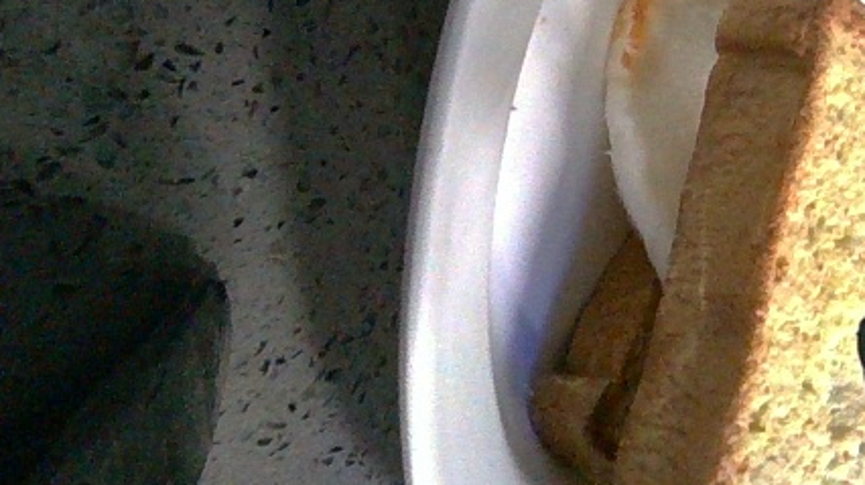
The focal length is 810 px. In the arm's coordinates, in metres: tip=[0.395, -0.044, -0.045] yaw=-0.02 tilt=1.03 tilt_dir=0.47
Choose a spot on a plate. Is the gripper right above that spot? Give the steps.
Plate: at (484, 153)
Going straight down, the gripper lands at: (354, 275)
Offset right in the picture ≈ -0.008 m (as if seen from straight overhead; perspective puts the point's pixel right of the landing spot)
Offset up in the picture ≈ 0.021 m
Picture right, in the arm's axes = (cos(yaw), sin(yaw)) = (cos(-0.02), sin(-0.02)) = (1.000, -0.020)
Picture up, in the arm's axes = (-sin(yaw), cos(yaw)) = (0.020, 1.000)
Move = offset right × picture right + offset up × picture up = -0.008 × (1.000, -0.020) + 0.021 × (0.020, 1.000) = (-0.008, 0.021) m
Goal = tip + move = (0.395, -0.044) + (-0.008, 0.021) = (0.387, -0.023) m
Length of the move = √((-0.008)² + 0.021²) = 0.022 m
Lined up (within 0.02 m)? 0.022 ≥ 0.02, so no
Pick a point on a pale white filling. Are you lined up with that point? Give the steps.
Pale white filling: at (664, 94)
Going straight down, the gripper lands at: (354, 275)
Offset right in the picture ≈ 0.057 m
Offset up in the picture ≈ 0.026 m
Picture right, in the arm's axes = (cos(yaw), sin(yaw)) = (cos(-0.02), sin(-0.02)) = (1.000, -0.020)
Picture up, in the arm's axes = (-sin(yaw), cos(yaw)) = (0.020, 1.000)
Move = offset right × picture right + offset up × picture up = 0.057 × (1.000, -0.020) + 0.026 × (0.020, 1.000) = (0.058, 0.025) m
Goal = tip + move = (0.395, -0.044) + (0.058, 0.025) = (0.453, -0.019) m
Length of the move = √(0.058² + 0.025²) = 0.063 m
Lined up (within 0.02 m)? 0.063 ≥ 0.02, so no
